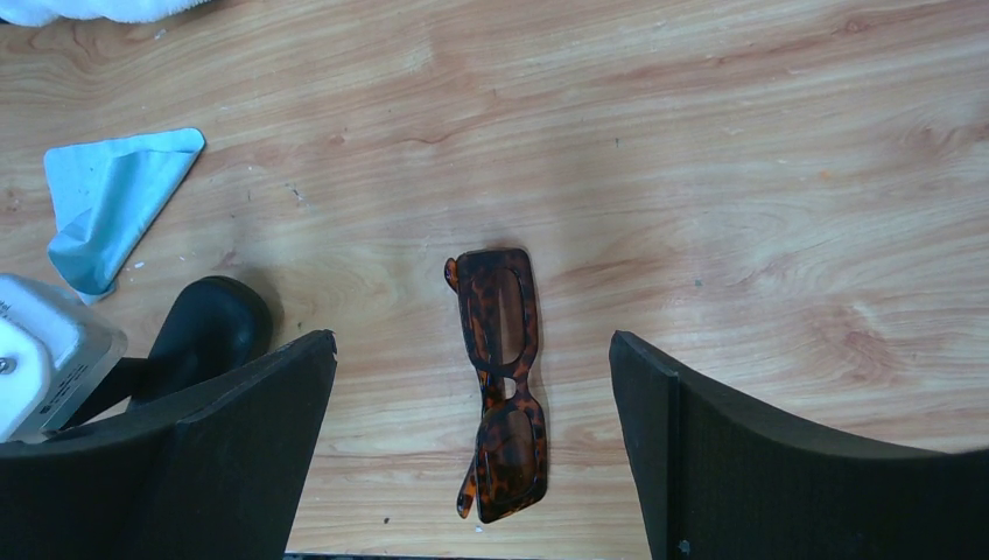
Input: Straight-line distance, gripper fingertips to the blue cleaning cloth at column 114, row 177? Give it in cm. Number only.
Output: 30.6
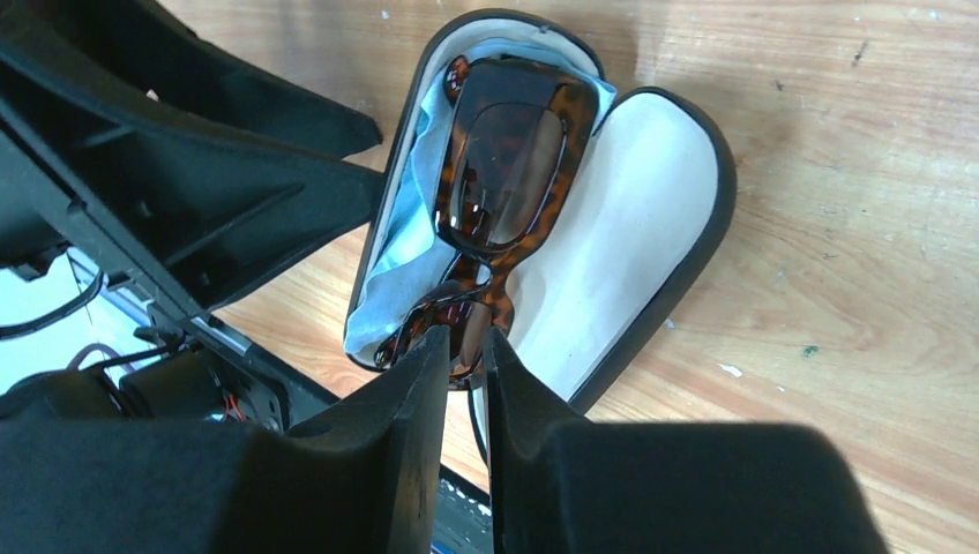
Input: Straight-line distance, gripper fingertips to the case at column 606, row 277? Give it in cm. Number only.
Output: 6.1
